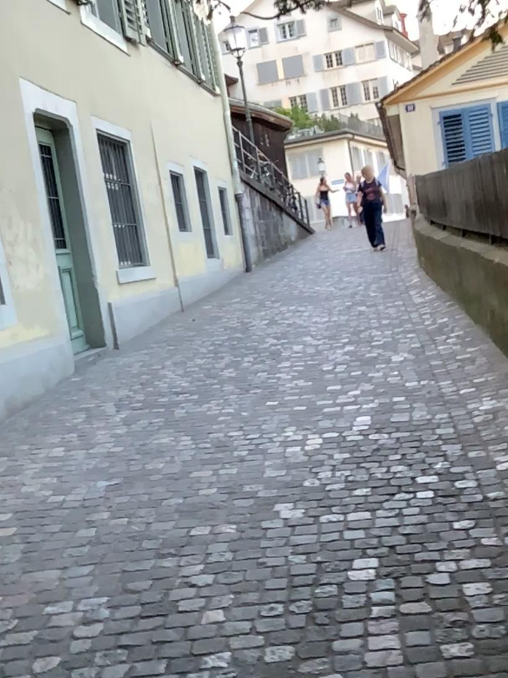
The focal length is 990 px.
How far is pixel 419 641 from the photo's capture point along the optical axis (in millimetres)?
2805

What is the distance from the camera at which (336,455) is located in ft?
15.8

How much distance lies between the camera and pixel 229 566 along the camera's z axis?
3.57 metres

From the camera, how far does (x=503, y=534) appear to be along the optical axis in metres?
3.47

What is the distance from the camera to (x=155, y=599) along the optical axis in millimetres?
3362

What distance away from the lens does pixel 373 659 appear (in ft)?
8.99

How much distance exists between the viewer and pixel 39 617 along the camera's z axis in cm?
334
